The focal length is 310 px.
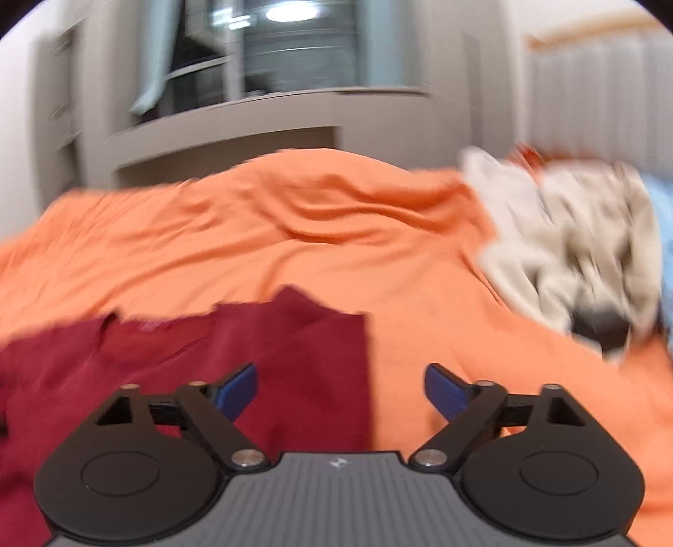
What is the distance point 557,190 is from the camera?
40.1cm

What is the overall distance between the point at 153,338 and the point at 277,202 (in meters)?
0.423

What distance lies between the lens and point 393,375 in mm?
201

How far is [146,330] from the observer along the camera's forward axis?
31.2cm

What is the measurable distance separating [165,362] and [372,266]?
26.9 centimetres

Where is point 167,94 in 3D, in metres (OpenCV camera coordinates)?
(-1.300, -1.491, 1.725)

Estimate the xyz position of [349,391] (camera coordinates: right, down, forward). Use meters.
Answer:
(0.006, 0.060, 0.186)

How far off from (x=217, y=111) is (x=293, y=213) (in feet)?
3.925

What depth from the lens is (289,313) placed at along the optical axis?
0.261 meters

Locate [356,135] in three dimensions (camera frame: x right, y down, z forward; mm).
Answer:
(84, -803, 1443)

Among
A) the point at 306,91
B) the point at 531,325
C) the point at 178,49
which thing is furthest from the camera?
the point at 178,49

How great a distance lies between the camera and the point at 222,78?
1.827 meters

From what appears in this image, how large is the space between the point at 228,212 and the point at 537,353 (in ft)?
2.110

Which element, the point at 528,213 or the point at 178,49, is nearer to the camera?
the point at 528,213

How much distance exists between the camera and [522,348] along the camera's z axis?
0.198m

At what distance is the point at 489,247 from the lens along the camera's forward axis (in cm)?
36.2

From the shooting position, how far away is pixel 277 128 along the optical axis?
1410 mm

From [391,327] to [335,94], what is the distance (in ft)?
4.939

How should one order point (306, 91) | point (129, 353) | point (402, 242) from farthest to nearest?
point (306, 91) > point (402, 242) > point (129, 353)

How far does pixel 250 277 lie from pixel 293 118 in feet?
4.278

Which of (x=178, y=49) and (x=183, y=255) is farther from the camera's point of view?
(x=178, y=49)

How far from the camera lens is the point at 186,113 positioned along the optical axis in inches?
52.27

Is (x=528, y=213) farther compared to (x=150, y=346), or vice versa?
(x=528, y=213)
